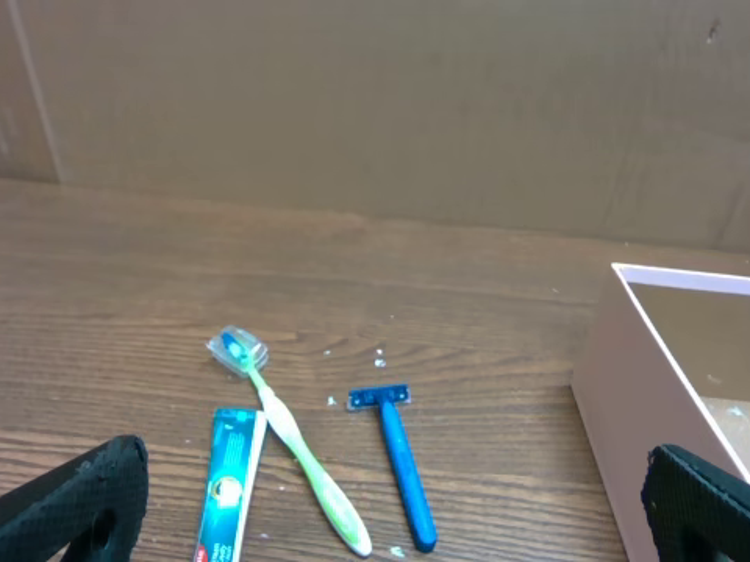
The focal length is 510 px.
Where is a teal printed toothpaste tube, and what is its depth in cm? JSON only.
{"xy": [239, 423], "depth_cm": 30.3}
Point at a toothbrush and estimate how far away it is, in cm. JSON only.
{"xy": [236, 356], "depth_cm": 34.5}
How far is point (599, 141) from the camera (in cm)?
56.2
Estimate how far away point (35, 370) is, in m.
0.339
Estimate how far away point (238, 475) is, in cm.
26.9
